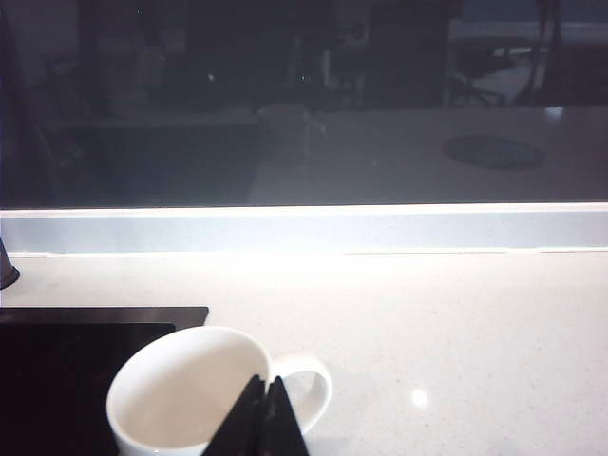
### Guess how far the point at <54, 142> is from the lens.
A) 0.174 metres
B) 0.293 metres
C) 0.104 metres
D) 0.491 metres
D

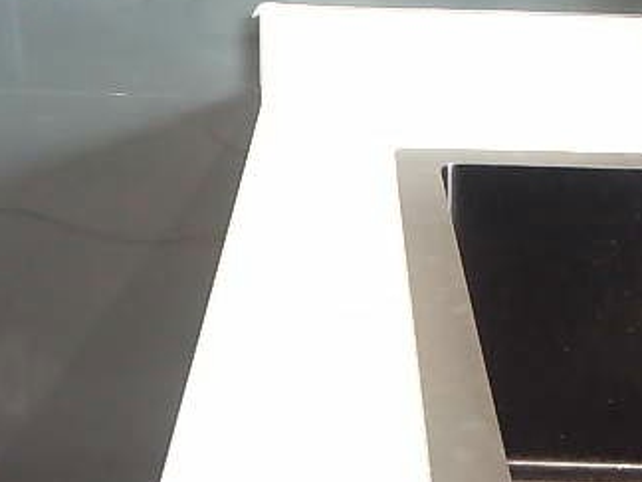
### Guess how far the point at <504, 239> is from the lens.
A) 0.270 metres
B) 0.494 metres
B

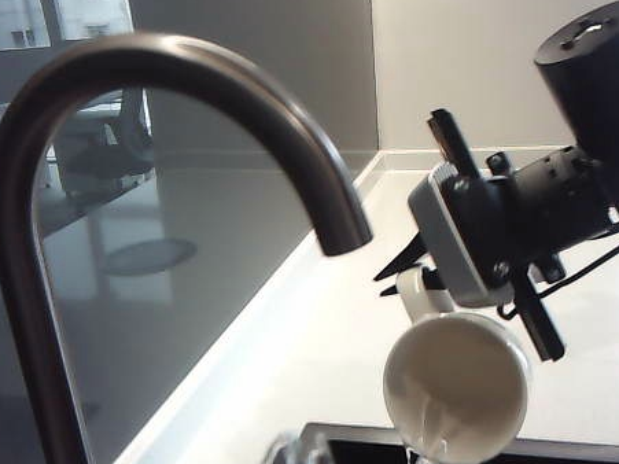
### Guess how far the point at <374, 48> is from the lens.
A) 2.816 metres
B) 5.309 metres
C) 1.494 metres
C

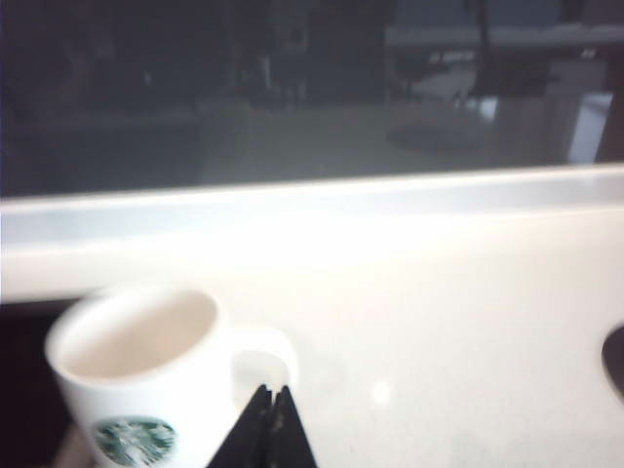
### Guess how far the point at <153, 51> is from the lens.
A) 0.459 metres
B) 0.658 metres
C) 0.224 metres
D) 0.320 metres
A

